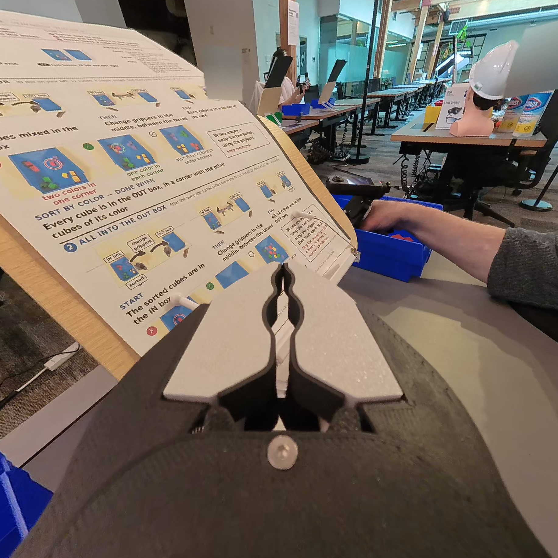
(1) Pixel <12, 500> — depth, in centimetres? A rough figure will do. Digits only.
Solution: 20
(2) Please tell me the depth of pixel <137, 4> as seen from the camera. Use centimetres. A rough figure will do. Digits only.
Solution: 516
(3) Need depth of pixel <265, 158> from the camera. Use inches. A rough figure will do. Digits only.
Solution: 12
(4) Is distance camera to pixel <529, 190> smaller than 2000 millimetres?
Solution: Nope.
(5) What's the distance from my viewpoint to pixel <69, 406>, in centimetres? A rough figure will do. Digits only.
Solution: 37
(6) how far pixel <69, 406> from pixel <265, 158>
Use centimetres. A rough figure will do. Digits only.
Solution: 45
